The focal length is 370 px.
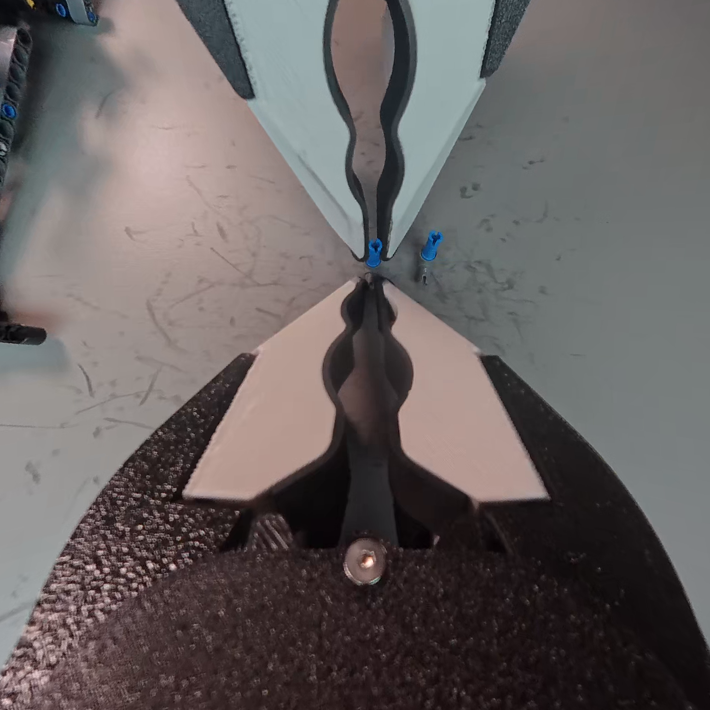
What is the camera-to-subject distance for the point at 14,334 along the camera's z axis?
5.56 inches

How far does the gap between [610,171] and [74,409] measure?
246 mm

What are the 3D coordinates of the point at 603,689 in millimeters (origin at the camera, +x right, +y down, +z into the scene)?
(28, 37, 43)

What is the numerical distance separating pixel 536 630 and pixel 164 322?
151mm

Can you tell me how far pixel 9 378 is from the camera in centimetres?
15.0

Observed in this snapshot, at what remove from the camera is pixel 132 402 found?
0.488ft

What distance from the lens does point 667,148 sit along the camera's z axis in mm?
158

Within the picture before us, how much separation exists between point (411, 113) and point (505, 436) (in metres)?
0.09

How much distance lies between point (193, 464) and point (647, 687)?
7.1cm

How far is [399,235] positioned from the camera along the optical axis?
0.13 m

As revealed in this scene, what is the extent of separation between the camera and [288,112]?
0.09 meters

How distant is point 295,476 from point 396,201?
0.09 metres

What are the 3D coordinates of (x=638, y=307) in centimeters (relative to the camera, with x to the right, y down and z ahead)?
(12.0, -2.1, 14.9)

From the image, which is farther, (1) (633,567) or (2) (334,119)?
(2) (334,119)

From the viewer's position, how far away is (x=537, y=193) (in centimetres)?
15.7

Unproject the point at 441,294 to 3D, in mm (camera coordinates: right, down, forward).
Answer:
(37, -26, 152)

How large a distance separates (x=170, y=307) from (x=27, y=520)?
88 mm

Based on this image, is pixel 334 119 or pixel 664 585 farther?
pixel 334 119

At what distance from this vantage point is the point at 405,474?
0.242ft

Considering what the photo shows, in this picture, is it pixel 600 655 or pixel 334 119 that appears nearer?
pixel 600 655

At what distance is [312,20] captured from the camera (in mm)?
77
